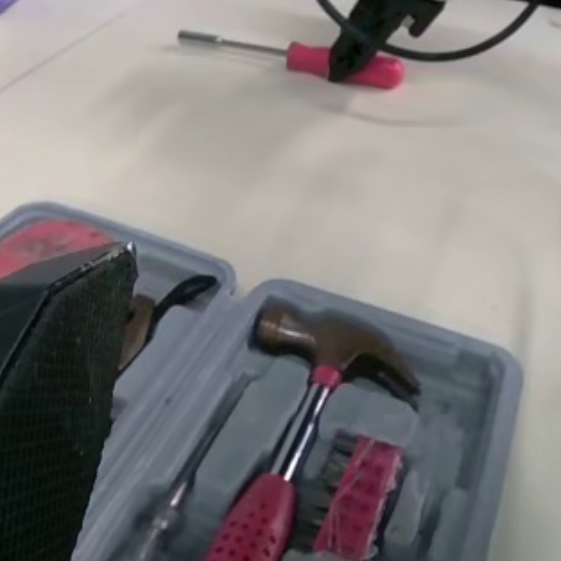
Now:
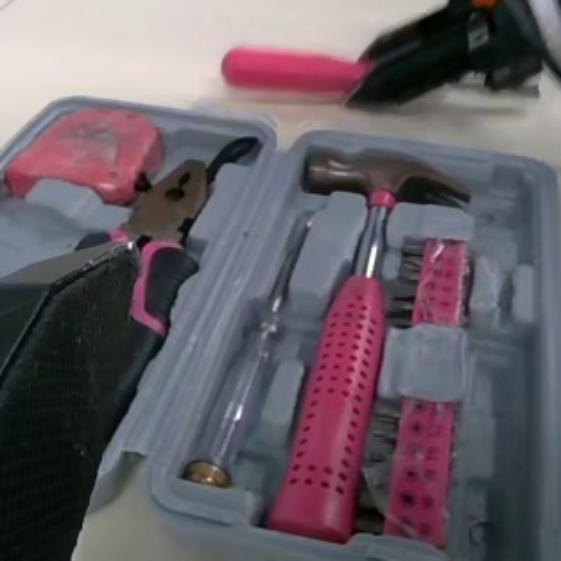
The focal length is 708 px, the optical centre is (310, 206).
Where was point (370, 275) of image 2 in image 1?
[287, 473]
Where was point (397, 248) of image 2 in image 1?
[326, 441]
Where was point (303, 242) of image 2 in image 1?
[226, 420]
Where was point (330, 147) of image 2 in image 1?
[289, 301]
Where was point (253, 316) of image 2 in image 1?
[150, 505]
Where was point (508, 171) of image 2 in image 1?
[473, 358]
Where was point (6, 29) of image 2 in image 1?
[16, 103]
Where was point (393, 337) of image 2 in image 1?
out of view
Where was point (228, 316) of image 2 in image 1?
[118, 505]
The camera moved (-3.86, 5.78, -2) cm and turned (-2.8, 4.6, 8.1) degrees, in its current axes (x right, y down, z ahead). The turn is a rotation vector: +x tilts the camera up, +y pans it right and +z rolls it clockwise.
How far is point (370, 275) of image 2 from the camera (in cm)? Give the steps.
Same point in image 1: (287, 473)
Lens distortion: small
With the camera's turn undone = (287, 473) rotated by (2.8, -4.6, -8.1) degrees = (266, 440)
Disparity in y = 440 − 275 = 165 px
Pixels from centre = 440 − 206 = 234 px
Depth = (focal length × move down − pixels from centre × move ahead) ÷ disparity = (708 × 5.78 − 234 × (-2)) ÷ 165 = (4092.24 − (-468)) ÷ 165 = 4560.24 ÷ 165 = 27.6 cm
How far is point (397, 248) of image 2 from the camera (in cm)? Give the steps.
Same point in image 1: (326, 441)
Lens distortion: small
With the camera's turn undone = (326, 441) rotated by (2.8, -4.6, -8.1) degrees = (300, 403)
Disparity in y = 403 − 248 = 155 px
Pixels from centre = 403 − 206 = 197 px
Depth = (focal length × move down − pixels from centre × move ahead) ÷ disparity = (708 × 5.78 − 197 × (-2)) ÷ 155 = (4092.24 − (-394)) ÷ 155 = 4486.24 ÷ 155 = 28.9 cm
